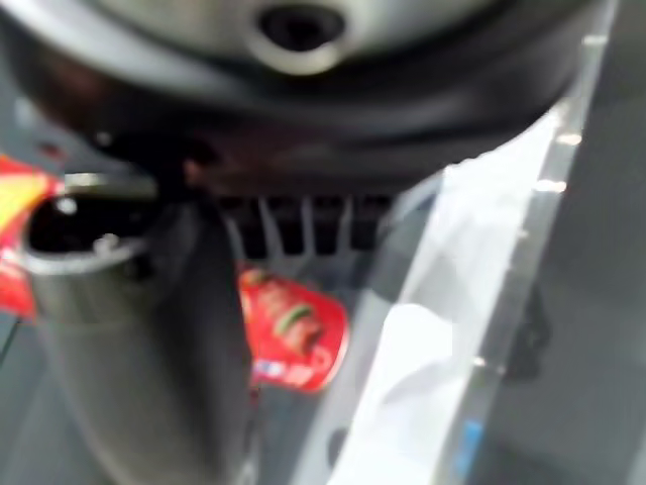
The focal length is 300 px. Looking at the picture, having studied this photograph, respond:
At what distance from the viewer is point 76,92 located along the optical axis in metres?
0.044

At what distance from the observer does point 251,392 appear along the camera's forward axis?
95 mm

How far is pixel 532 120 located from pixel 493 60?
0.059 feet

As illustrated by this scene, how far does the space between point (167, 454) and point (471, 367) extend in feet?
0.363

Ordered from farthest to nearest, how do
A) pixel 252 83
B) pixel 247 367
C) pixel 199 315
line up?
pixel 247 367, pixel 199 315, pixel 252 83

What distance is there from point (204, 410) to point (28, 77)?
69mm

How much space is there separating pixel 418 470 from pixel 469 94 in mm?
138

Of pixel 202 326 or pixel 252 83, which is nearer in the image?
pixel 252 83

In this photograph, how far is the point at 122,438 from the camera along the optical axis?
0.064 meters

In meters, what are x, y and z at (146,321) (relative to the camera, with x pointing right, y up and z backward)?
(-0.032, -0.012, -0.055)

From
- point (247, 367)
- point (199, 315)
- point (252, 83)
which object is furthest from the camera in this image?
point (247, 367)

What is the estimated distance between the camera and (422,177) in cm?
6.6

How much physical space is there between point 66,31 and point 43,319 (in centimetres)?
4.5

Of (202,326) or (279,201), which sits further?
(279,201)

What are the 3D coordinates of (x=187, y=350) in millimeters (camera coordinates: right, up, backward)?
(-28, -20, -63)

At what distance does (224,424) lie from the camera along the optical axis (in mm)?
77

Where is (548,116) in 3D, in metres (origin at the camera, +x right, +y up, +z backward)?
(0.103, 0.062, -0.138)

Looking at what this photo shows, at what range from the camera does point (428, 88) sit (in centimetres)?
4.3

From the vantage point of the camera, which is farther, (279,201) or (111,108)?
(279,201)

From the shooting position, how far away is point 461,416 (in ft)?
0.406

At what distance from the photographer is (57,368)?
6.0 centimetres

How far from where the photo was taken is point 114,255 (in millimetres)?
49
